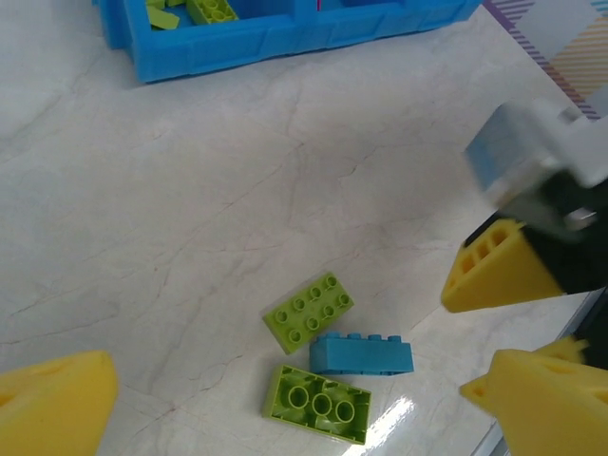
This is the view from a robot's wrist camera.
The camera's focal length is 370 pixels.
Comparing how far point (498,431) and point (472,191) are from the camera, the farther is point (472,191).
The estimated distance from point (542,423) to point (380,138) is 33.8 cm.
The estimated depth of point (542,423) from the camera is 7.4 cm.
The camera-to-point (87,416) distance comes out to 8.2 cm.
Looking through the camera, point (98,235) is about 24.8 cm away.
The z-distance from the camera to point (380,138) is 38.3 cm.
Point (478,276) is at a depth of 19.8 cm.
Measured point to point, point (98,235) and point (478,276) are 23.7 cm apart.
